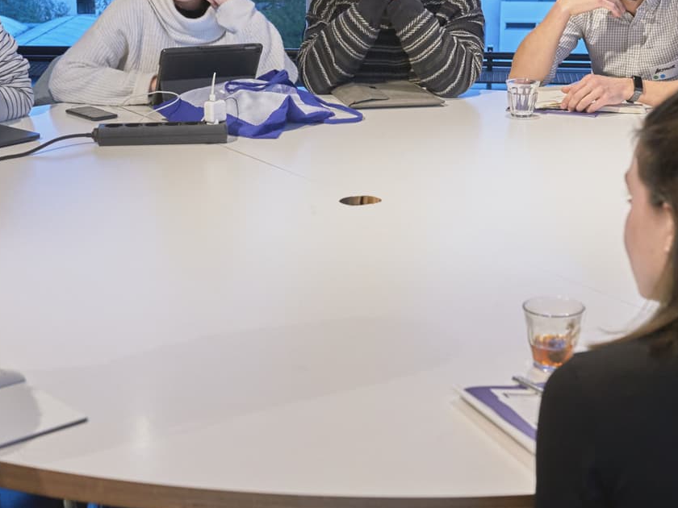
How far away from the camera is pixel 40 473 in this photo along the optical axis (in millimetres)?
1485

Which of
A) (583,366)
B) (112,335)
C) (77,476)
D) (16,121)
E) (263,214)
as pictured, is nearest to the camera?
(583,366)

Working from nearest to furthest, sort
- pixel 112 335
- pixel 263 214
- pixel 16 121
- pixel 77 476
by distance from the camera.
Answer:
pixel 77 476
pixel 112 335
pixel 263 214
pixel 16 121

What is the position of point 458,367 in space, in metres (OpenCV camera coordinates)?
(0.16, 0.16, 1.77)

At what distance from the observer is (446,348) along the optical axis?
1.84m

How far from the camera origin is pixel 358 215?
8.15 feet

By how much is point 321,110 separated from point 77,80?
2.33 ft

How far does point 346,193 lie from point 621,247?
0.61 m

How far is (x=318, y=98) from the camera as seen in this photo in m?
3.37

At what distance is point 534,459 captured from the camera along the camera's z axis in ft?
4.90

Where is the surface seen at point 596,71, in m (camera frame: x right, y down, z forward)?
(0.75, -0.53, 3.74)

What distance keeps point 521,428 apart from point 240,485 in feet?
1.15

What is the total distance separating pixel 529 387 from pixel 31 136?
5.78 feet

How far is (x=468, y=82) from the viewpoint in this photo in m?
3.62

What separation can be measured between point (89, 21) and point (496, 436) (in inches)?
212

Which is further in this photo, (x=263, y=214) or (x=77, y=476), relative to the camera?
(x=263, y=214)

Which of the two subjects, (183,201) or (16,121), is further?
(16,121)

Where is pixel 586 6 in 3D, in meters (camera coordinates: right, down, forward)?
(0.67, -0.68, 3.49)

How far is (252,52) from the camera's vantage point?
10.9 feet

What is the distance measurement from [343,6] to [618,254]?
5.65 ft

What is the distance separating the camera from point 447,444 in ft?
5.09

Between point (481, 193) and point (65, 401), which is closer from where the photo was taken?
point (65, 401)

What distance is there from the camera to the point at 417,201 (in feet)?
8.44
